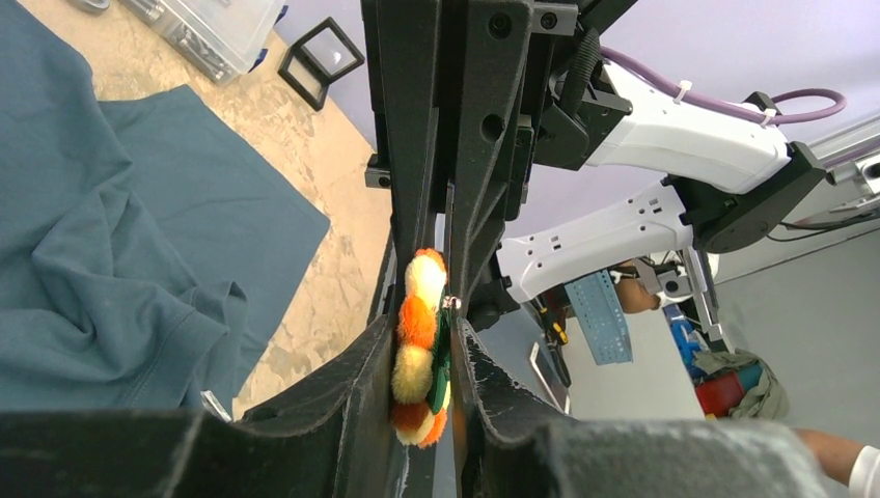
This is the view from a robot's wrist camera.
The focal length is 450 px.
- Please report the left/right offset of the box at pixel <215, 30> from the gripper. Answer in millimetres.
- Should be 216mm left.
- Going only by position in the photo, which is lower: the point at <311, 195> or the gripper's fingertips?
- In the photo, the gripper's fingertips appear lower than the point at <311, 195>.
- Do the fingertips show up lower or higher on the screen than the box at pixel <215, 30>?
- The fingertips are lower in the camera image.
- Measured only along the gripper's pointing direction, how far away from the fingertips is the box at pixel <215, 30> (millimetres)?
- I'd say 364mm.
